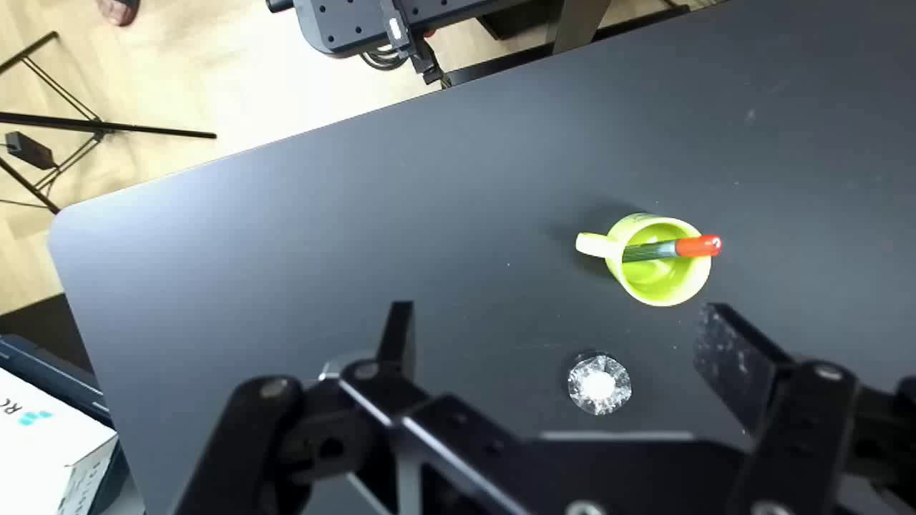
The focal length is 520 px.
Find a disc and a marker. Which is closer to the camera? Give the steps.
Disc: at (600, 385), depth ~ 61.2 cm
Marker: at (672, 249), depth ~ 51.0 cm
Compare the depths: 51.0 < 61.2
Answer: marker
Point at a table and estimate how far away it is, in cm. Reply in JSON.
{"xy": [321, 243], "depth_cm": 64.5}
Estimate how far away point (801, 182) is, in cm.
57.1
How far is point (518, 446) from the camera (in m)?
0.086
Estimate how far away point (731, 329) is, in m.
0.140
